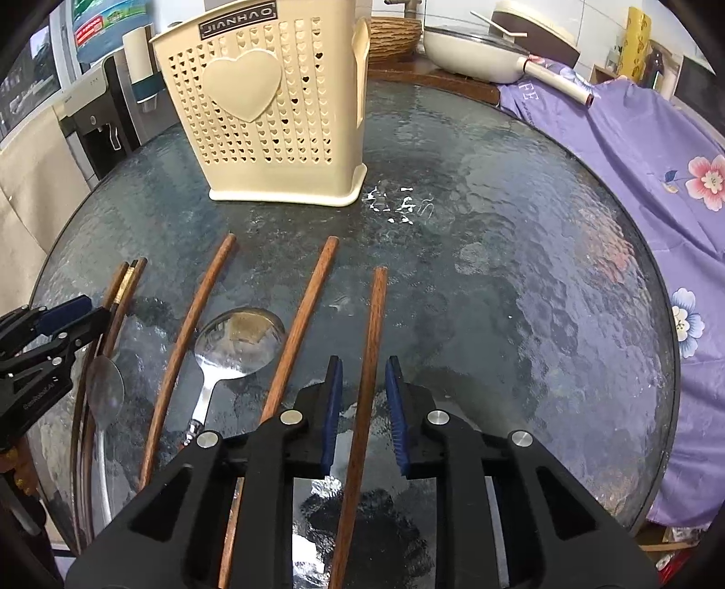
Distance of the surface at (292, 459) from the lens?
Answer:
Looks like 61 mm.
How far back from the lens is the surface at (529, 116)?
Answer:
The camera is 460 mm from the surface at (529, 116).
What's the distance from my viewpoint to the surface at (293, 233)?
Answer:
About 185 mm from the camera.
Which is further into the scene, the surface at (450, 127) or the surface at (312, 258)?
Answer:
The surface at (450, 127) is further.
